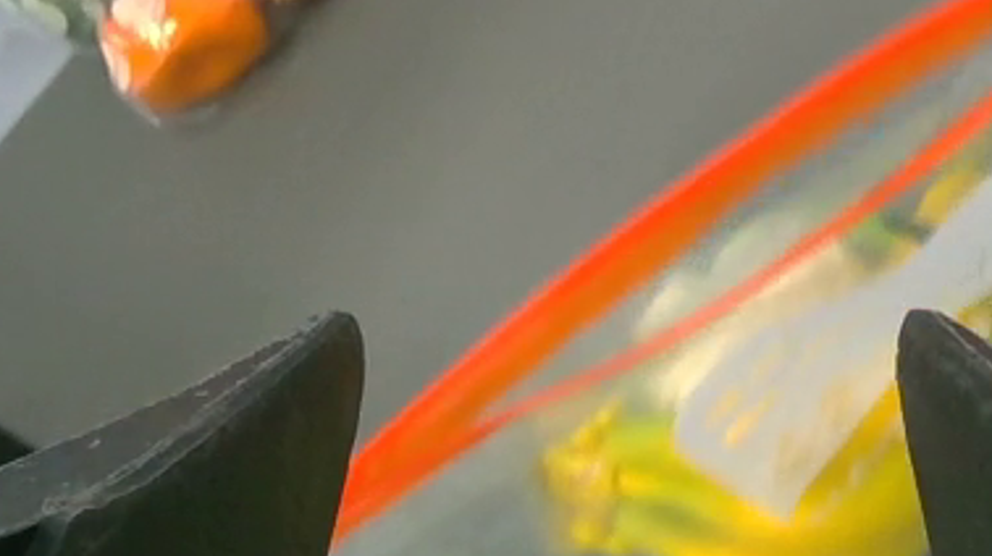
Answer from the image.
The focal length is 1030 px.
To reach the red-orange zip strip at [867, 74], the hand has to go right.
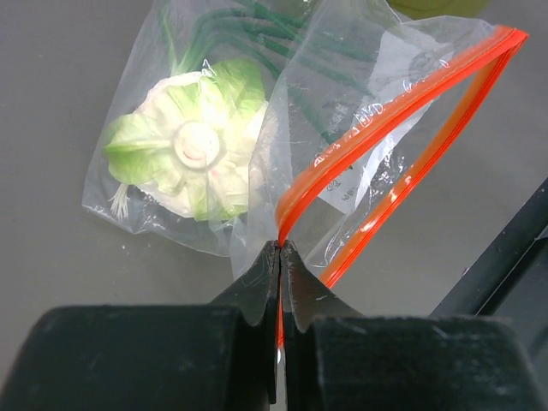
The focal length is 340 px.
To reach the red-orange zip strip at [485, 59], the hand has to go right.
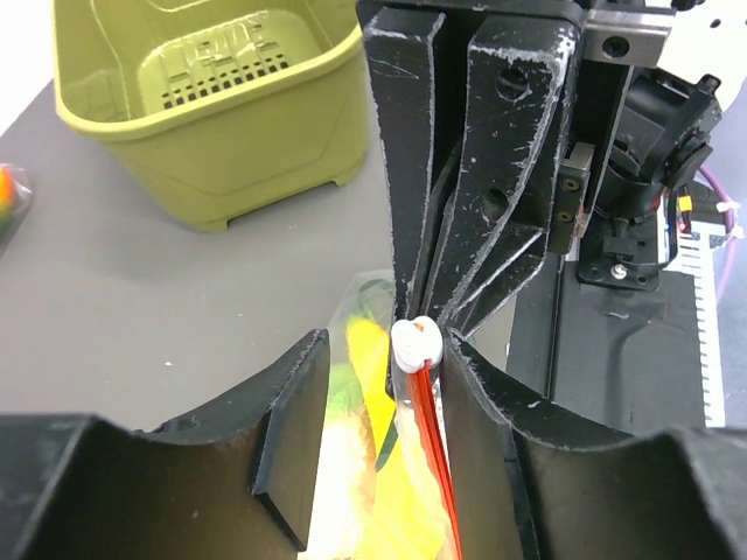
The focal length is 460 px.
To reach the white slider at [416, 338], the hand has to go right.
